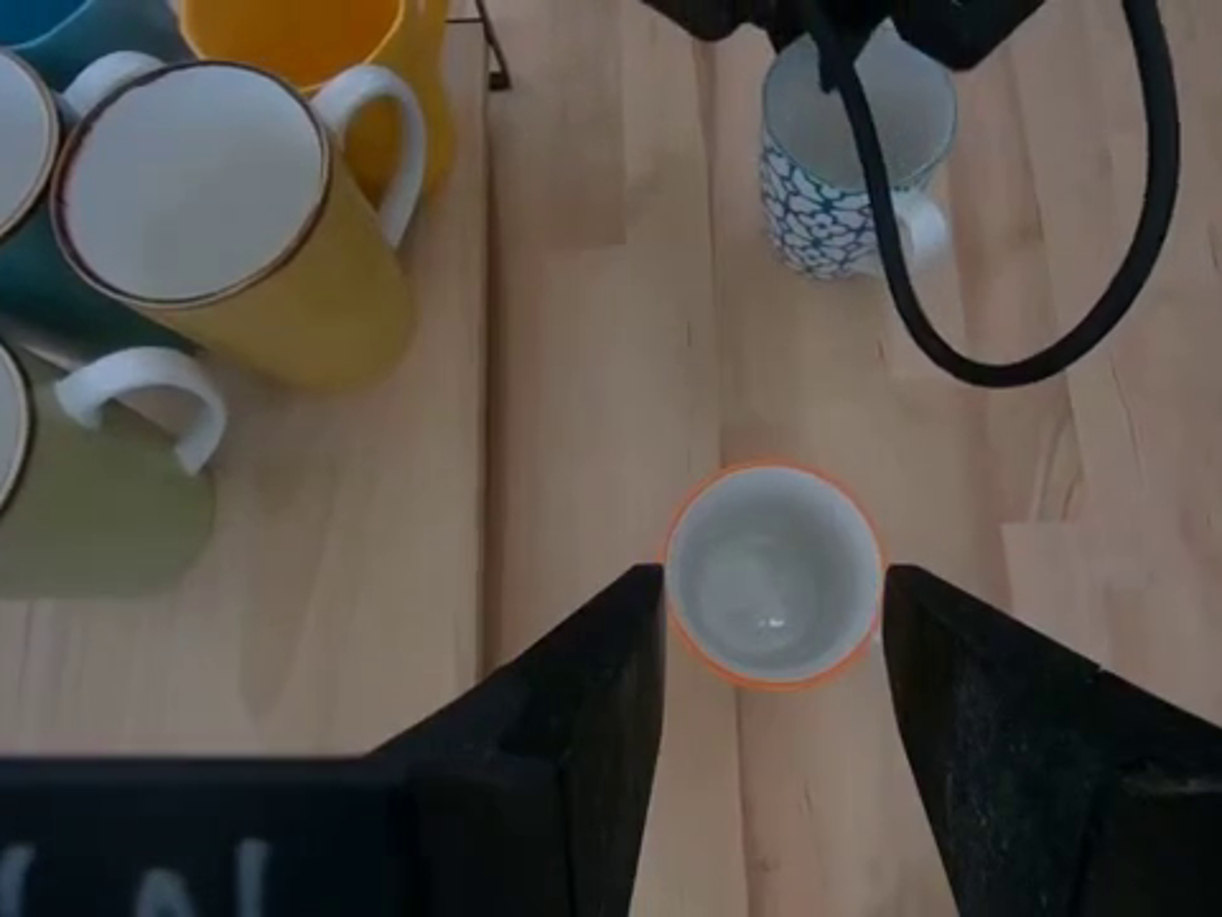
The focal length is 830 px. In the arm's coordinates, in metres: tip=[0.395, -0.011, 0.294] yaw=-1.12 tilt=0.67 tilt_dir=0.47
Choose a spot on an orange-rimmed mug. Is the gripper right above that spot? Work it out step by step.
Orange-rimmed mug: pixel (770, 574)
Going straight down, the gripper lands at: (747, 707)
Offset right in the picture ≈ 0.009 m
Offset up in the picture ≈ 0.053 m
Picture right, in the arm's axes = (cos(yaw), sin(yaw)) = (cos(-1.12), sin(-1.12)) = (0.436, -0.900)
Picture up, in the arm's axes = (-sin(yaw), cos(yaw)) = (0.900, 0.436)
Move = offset right × picture right + offset up × picture up = 0.009 × (0.436, -0.900) + 0.053 × (0.900, 0.436) = (0.052, 0.015) m
Goal = tip + move = (0.395, -0.011) + (0.052, 0.015) = (0.447, 0.004) m
Distance to move = √(0.052² + 0.015²) = 0.054 m
Lined up (within 0.02 m)? 0.054 ≥ 0.02, so no
